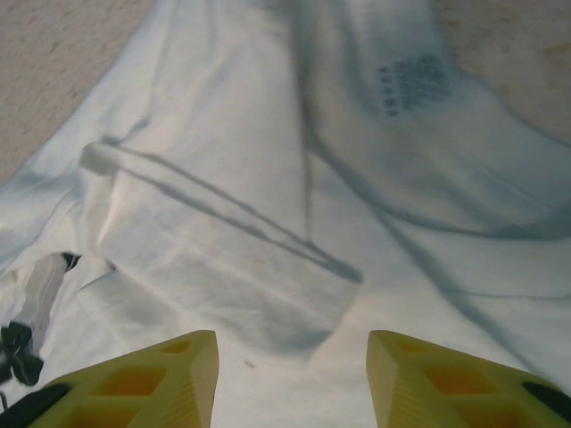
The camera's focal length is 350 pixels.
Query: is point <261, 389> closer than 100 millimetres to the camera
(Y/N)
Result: N
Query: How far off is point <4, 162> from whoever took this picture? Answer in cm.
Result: Looks like 29.7 centimetres.
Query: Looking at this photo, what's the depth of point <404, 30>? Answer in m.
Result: Close to 0.132 metres.
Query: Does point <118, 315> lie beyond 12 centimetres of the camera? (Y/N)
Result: Y
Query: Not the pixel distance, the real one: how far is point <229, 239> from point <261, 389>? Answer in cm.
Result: 7.6 centimetres
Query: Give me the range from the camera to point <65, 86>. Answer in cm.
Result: Close to 24.6 centimetres.
